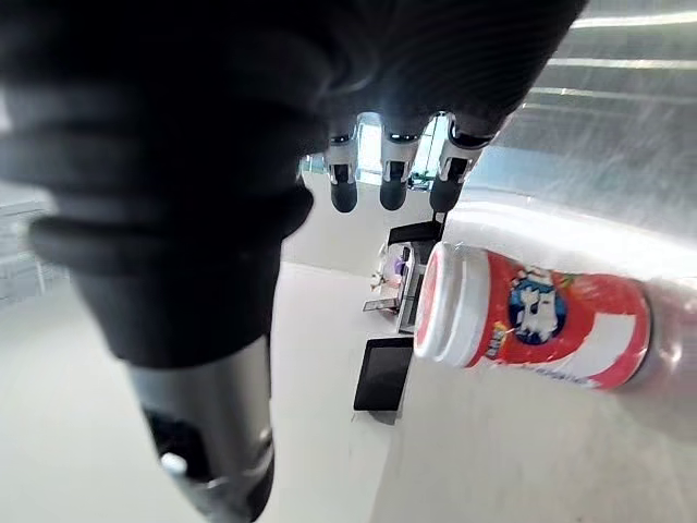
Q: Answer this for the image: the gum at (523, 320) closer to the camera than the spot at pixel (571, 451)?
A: Yes
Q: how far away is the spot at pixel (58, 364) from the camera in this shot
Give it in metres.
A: About 1.492 m
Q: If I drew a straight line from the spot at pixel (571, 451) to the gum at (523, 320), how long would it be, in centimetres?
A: About 10.1 cm
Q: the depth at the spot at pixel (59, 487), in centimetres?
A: About 101.5 cm
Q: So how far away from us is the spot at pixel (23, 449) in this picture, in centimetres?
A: About 111.8 cm
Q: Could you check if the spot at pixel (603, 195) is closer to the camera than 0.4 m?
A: Yes
